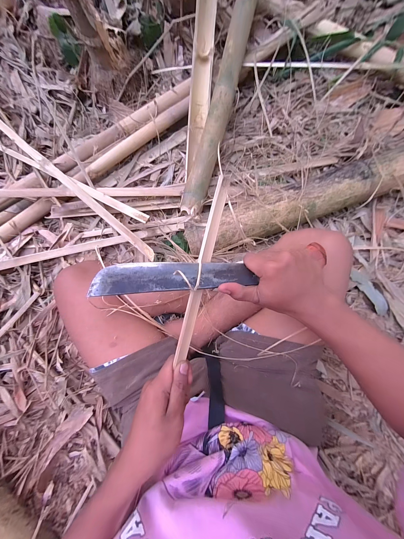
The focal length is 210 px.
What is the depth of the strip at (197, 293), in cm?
28.4
